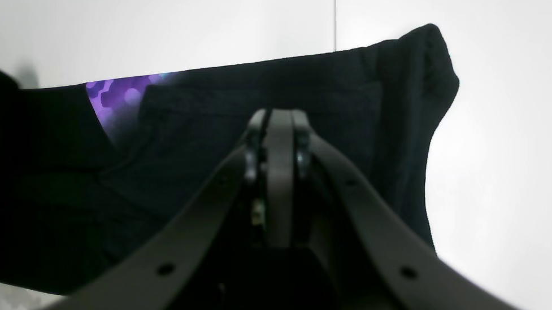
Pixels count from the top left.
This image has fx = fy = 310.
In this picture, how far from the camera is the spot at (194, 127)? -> 23.2 cm
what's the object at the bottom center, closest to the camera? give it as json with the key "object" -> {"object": "black gripper"}
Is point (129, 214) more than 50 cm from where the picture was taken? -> no
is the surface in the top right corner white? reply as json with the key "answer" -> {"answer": "yes"}
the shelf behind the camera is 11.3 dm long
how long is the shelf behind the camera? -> 11.3 dm
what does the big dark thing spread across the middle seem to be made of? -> black fabric
